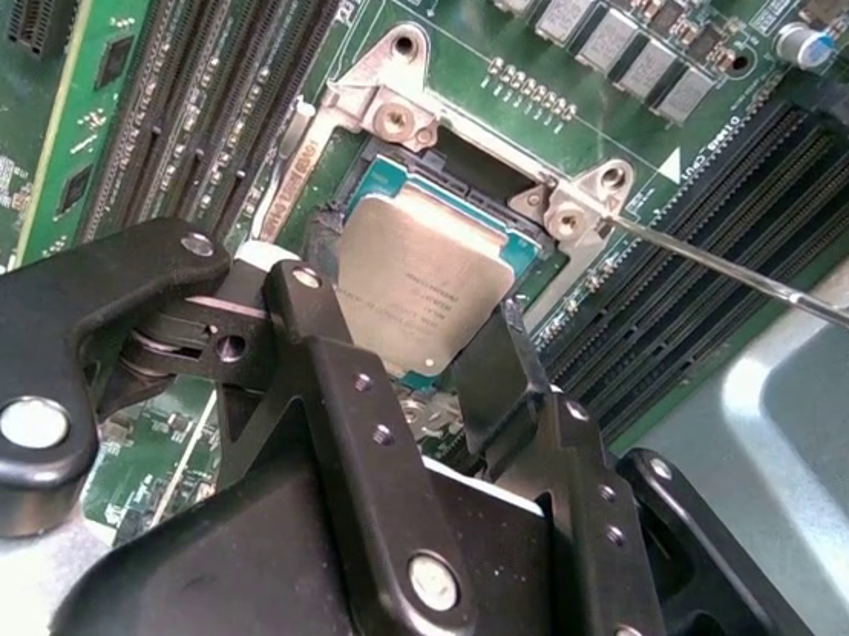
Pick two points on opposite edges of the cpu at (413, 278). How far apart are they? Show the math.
True size: about 4.2 cm
Opposite edges: (340, 236), (486, 320)
Size in the image = sqrt((486 - 340)^2 + (320 - 236)^2) = 168 px
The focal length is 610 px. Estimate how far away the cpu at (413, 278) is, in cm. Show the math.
Distance from the camera = focal length * true size / size in the image = 610 * 4.2 / 168 = 15.2 cm
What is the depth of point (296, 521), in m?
0.067
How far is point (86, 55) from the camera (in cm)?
10.2
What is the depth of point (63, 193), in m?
0.123
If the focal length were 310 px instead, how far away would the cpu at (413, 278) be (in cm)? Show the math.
Distance from the camera = focal length * true size / size in the image = 310 * 4.2 / 168 = 7.8 cm
